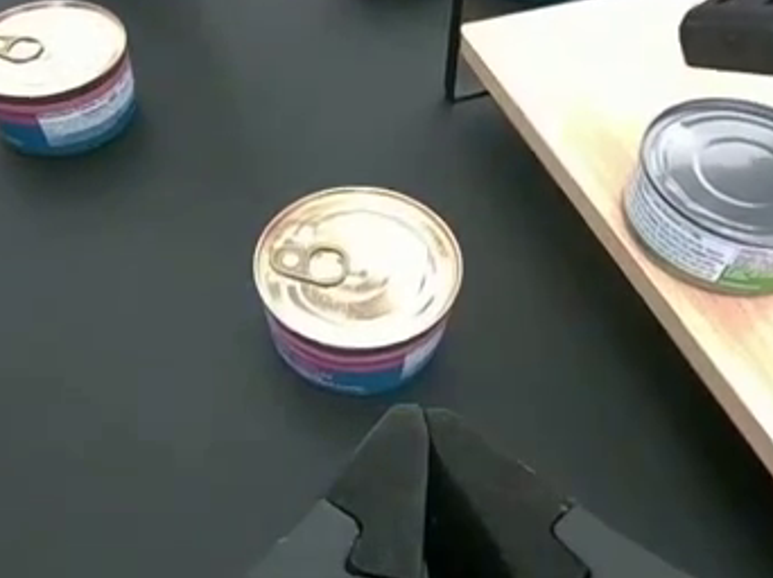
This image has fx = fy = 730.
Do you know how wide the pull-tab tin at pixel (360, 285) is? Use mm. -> About 84 millimetres, judging by the image.
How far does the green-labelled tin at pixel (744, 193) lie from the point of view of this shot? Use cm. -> The depth is 28.7 centimetres.
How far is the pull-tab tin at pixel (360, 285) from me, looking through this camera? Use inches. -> Close to 11.7 inches.
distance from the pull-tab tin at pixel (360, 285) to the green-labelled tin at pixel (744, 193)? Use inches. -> Just about 6.1 inches.
